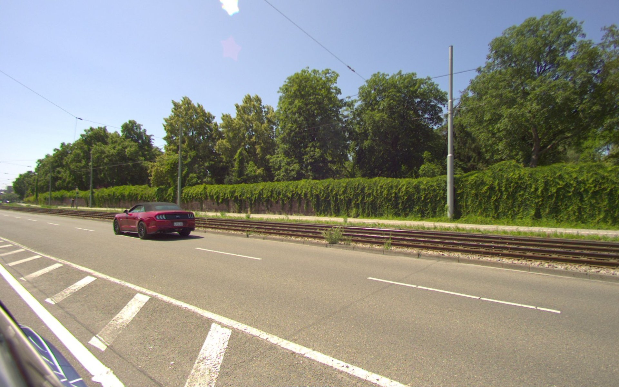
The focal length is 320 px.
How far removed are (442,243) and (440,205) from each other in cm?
953

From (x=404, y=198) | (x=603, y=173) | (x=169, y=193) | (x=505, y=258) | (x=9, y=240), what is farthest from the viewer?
(x=169, y=193)

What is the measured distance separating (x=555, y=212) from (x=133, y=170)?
208 ft

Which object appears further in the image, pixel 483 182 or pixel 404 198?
pixel 404 198

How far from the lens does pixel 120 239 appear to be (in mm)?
12751

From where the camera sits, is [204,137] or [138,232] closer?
[138,232]

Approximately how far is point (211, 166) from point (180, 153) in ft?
13.7

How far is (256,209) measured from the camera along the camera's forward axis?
103ft

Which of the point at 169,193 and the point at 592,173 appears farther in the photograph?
the point at 169,193

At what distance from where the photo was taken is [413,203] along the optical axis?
21.1 m

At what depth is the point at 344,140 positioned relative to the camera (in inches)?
1218

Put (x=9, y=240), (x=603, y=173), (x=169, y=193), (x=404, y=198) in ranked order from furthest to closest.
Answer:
(x=169, y=193), (x=404, y=198), (x=603, y=173), (x=9, y=240)

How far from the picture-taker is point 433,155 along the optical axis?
30.7 m

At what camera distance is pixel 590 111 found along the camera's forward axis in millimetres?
20506

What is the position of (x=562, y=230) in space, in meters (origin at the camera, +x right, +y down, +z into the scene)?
(11.77, 1.68, 14.68)

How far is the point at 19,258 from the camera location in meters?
8.20

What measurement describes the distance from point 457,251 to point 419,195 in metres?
11.8

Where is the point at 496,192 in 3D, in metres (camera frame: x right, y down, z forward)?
(10.79, -0.03, 18.05)

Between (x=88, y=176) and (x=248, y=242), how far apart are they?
7082cm

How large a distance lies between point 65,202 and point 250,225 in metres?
71.5

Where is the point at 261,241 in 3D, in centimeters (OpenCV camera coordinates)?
(-159, 176, 1185)

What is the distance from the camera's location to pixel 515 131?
68.6 feet

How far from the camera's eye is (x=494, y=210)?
18.1 meters
